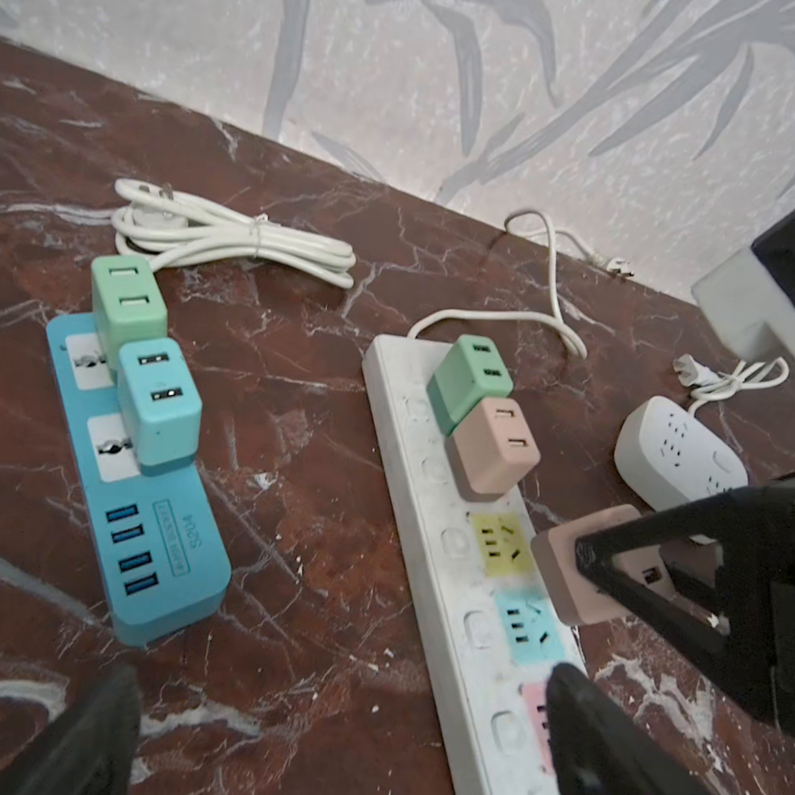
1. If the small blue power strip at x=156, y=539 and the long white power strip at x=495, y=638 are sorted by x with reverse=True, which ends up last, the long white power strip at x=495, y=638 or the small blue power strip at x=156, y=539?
the small blue power strip
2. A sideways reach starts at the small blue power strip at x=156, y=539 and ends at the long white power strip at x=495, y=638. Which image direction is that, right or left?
right
